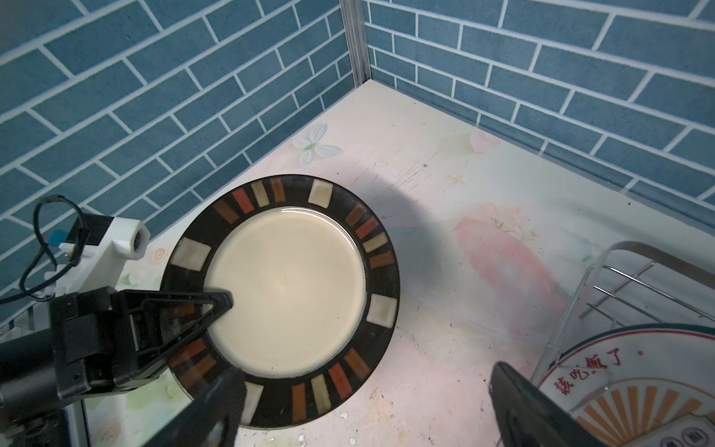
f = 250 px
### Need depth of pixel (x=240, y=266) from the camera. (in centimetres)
Around 24.5 cm.

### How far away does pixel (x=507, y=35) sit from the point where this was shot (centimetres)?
Pixel (x=507, y=35) sits about 36.6 cm away.

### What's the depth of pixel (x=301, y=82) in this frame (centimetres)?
54.9 cm, roughly.

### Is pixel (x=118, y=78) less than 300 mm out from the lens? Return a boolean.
False

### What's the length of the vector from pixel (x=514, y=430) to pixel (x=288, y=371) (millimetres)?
About 188 mm apart.

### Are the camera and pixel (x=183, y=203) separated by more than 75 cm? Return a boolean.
False

